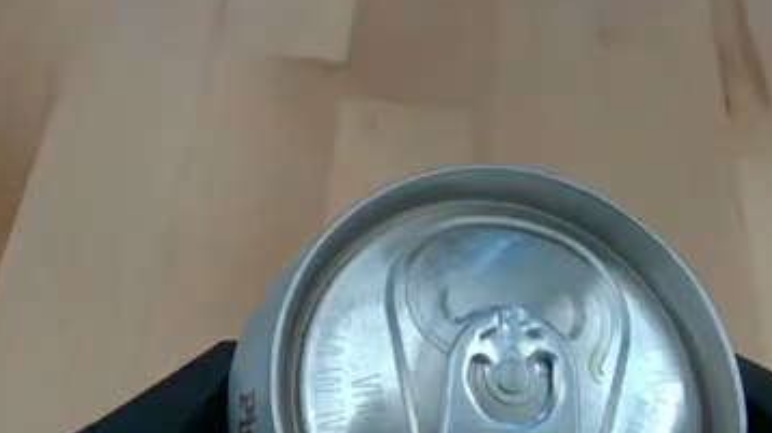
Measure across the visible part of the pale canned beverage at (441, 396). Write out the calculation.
Actual size ≈ 5.9 cm
Edges: (231, 396), (740, 396)
Size in pixels = 740 − 231 = 509 px
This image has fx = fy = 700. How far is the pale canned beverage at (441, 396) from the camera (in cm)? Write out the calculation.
Depth = focal length × actual size / size in pixels = 700 × 5.9 / 509 = 8.1 cm
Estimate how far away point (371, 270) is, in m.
0.083
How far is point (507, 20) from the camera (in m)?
0.263
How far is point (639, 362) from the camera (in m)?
0.083
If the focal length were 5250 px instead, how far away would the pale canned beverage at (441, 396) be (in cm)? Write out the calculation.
Depth = focal length × actual size / size in pixels = 5250 × 5.9 / 509 = 60.9 cm
